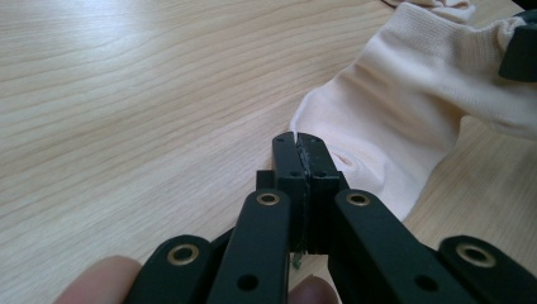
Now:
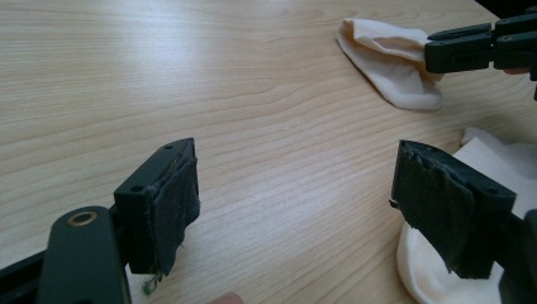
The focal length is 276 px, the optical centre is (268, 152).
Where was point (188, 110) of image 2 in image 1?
out of view
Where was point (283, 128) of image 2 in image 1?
[124, 87]
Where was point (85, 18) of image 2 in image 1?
out of view
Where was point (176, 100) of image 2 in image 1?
out of view
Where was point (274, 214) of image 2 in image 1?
[96, 196]
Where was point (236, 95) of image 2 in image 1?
[59, 53]
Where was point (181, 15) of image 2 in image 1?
out of view
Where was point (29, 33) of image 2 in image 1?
out of view
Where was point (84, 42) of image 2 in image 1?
out of view
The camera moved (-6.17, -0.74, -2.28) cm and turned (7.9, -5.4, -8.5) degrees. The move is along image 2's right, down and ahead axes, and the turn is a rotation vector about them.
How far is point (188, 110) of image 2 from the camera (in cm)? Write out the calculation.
Same point in image 1: out of view, so can't triangulate
Depth ≈ 15.3 cm
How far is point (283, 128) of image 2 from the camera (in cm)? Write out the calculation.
Same point in image 1: (124, 87)
Lens distortion: small
With the camera's turn undone = (124, 87) rotated by (-7.9, 5.4, 8.5) degrees = (166, 111)
Parallax in x = 166 - 283 = -117 px
Pixels from centre = 166 - 268 = -102 px
Depth = (focal length * move right - pixels from centre * move ahead) / parallax = (276 * (-6.17) - (-102) * (-2.28)) / (-117) = (-1702.92 - 232.56) / (-117) = -1935.48 / (-117) = 16.5 cm
